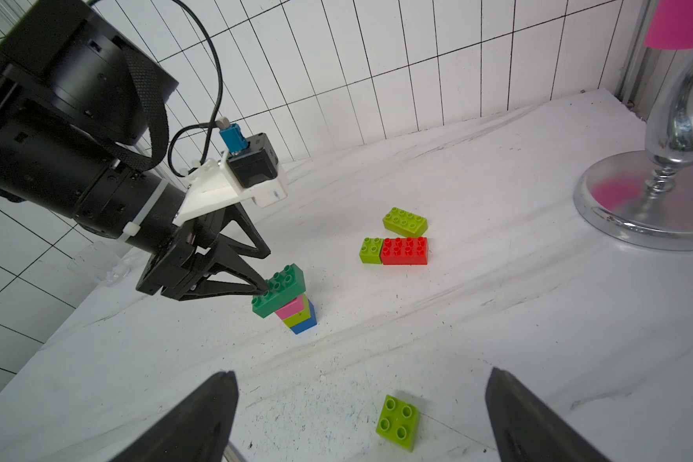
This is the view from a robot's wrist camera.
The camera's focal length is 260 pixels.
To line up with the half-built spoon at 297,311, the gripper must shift left.
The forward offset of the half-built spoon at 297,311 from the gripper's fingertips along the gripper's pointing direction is 19.5 cm.
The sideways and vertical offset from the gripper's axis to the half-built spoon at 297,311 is 8.1 cm left and 14.1 cm down.
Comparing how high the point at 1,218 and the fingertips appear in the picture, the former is higher.
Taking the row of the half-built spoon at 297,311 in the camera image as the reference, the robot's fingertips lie below it.
